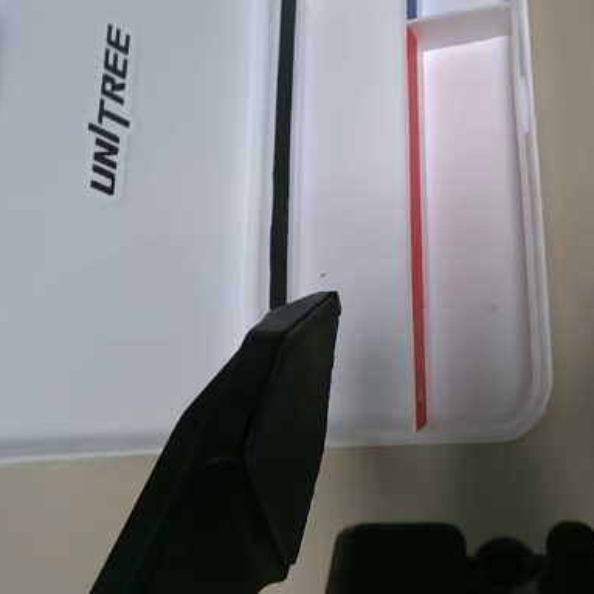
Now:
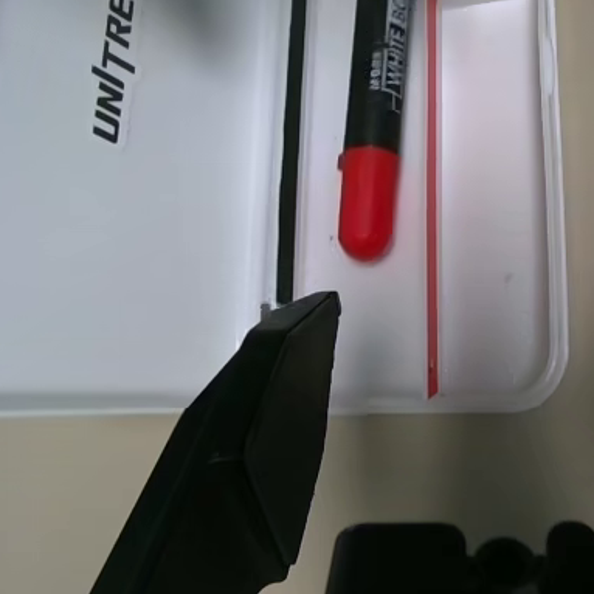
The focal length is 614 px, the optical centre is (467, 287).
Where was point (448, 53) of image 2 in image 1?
[430, 94]
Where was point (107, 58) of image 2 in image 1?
[103, 114]
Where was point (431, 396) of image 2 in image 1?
[421, 428]
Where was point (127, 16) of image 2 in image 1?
[122, 73]
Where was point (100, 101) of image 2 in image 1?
[96, 156]
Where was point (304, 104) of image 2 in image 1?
[293, 147]
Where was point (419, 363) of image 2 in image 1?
[409, 395]
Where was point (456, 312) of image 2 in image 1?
[443, 344]
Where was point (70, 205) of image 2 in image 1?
[69, 256]
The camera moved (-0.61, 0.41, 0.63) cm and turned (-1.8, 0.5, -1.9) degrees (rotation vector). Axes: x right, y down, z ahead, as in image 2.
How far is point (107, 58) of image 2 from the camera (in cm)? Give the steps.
Match in image 1: (103, 114)
Lens distortion: small
Corrected for the turn = (103, 114) rotated by (1.8, -0.5, 1.9) degrees = (98, 80)
Disparity in y = 80 − 58 = 22 px
Pixels from centre = 80 − 287 = -207 px
Depth = (focal length × move down − pixels from centre × move ahead) ÷ disparity = (614 × 0.41 − (-207) × 0.63) ÷ 22 = (251.74 − (-130.41)) ÷ 22 = 382.15 ÷ 22 = 17.4 cm
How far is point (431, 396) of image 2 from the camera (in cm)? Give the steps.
Match in image 1: (421, 428)
Lens distortion: small
Corrected for the turn = (421, 428) rotated by (1.8, -0.5, 1.9) degrees = (412, 406)
Disparity in x = 412 − 431 = -19 px
Pixels from centre = 412 − 467 = -55 px
Depth = (focal length × move right − pixels from centre × move ahead) ÷ disparity = (614 × (-0.61) − (-55) × 0.63) ÷ (-19) = (-374.54 − (-34.65)) ÷ (-19) = -339.89 ÷ (-19) = 17.9 cm
